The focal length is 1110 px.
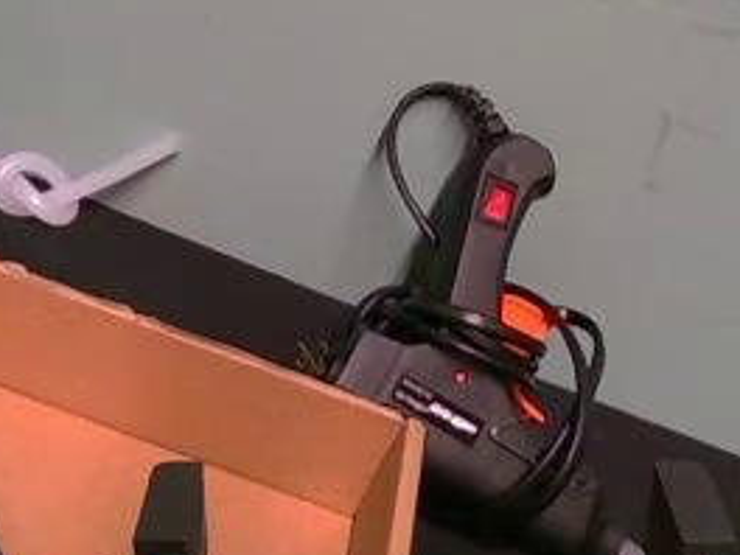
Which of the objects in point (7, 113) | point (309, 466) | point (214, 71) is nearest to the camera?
point (309, 466)

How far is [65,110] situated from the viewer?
0.39 metres

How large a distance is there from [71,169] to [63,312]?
0.11 meters

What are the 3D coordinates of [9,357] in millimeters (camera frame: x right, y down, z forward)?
(-101, 22, 314)

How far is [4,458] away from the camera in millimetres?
300

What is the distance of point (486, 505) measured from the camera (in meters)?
0.33

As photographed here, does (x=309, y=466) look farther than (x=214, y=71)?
No

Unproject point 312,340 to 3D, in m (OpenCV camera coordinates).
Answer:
(-0.020, 0.021, 0.384)

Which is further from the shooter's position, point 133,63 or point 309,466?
point 133,63

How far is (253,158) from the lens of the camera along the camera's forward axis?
383 mm

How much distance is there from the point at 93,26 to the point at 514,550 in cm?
21.7

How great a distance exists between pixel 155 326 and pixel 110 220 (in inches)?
4.29

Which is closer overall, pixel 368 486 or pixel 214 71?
pixel 368 486

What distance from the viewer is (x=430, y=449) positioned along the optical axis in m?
0.32

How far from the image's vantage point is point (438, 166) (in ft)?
1.21

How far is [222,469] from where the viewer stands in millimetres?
322

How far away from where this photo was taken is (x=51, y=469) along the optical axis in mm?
303

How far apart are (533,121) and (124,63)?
0.14 meters

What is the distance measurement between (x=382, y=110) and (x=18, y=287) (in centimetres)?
13.0

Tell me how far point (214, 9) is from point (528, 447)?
0.559 ft

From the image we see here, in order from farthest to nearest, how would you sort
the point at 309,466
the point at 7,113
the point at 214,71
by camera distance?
the point at 7,113 → the point at 214,71 → the point at 309,466

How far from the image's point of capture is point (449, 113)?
0.36 meters

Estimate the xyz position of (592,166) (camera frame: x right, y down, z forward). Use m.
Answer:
(0.073, -0.037, 0.359)
